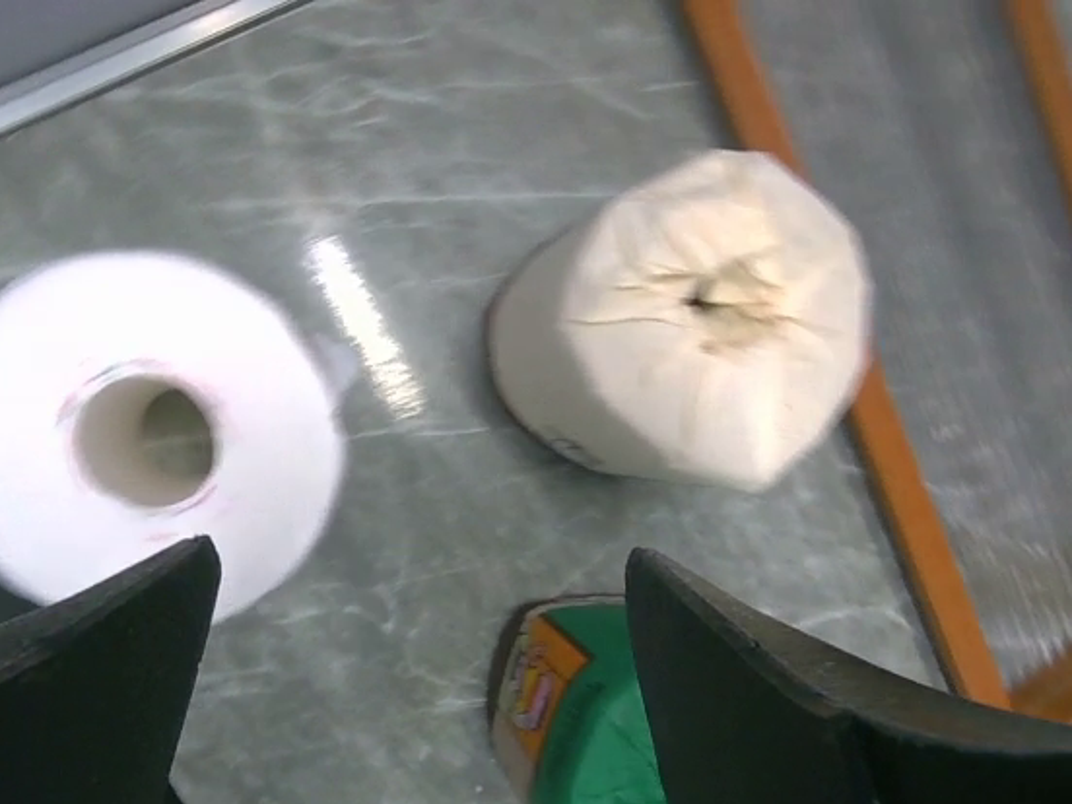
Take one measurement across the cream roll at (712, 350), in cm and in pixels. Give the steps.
Actual size: about 11.2 cm
Opposite edges: (585, 224), (811, 449)
Size in pixels = sqrt((811 - 585)^2 + (449 - 224)^2) = 319 px
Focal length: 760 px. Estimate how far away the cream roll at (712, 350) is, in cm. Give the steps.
Distance from the camera = focal length * actual size / size in pixels = 760 * 11.2 / 319 = 26.7 cm
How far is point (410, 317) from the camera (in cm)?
34.7
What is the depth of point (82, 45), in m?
0.319
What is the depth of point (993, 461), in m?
0.420
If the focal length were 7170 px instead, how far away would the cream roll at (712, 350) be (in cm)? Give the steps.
Distance from the camera = focal length * actual size / size in pixels = 7170 * 11.2 / 319 = 251.7 cm
